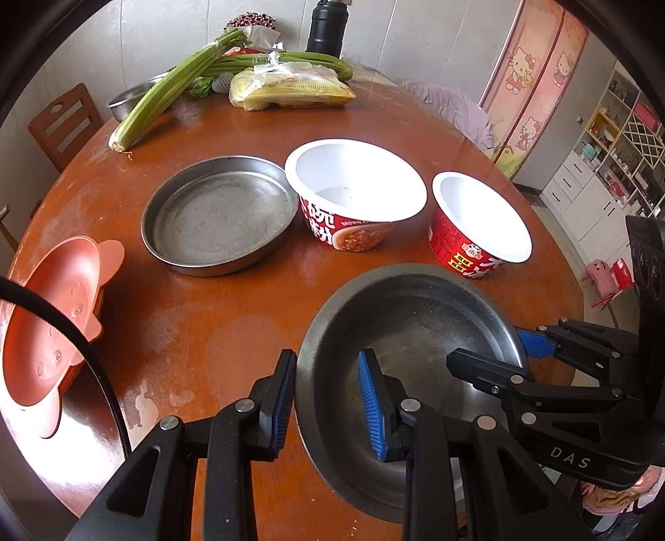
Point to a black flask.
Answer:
(326, 25)

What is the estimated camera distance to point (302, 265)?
0.620 ft

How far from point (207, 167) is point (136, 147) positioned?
20.4 centimetres

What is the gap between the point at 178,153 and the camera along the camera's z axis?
0.252 meters

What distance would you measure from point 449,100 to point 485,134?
250 mm

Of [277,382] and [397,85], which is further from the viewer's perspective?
[397,85]

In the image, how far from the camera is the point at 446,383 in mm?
146

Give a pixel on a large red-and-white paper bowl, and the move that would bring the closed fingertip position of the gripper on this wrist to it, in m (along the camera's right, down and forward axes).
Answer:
[353, 178], offset (0.023, -0.140, 0.094)

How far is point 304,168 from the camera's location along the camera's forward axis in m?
0.185

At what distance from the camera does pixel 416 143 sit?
1.125 feet

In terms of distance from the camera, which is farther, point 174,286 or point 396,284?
point 174,286

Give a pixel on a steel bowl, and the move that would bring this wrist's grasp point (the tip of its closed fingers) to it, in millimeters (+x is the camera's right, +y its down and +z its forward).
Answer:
[407,333], offset (50, -8, 24)

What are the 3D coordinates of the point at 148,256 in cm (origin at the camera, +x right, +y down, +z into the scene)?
(-15.2, -2.9, 17.3)

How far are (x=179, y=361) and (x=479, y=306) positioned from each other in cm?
19.4

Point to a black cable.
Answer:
(99, 374)

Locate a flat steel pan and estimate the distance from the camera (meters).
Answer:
(216, 217), 0.200 meters

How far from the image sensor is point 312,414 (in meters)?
0.101

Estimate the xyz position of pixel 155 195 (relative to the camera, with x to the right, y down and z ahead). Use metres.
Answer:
(-0.156, -0.085, 0.178)

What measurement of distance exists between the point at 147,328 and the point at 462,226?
0.237 metres

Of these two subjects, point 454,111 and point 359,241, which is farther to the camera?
point 454,111

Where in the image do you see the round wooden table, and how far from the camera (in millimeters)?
[199, 325], 154 millimeters

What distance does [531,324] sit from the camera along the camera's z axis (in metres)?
0.197

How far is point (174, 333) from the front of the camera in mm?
147
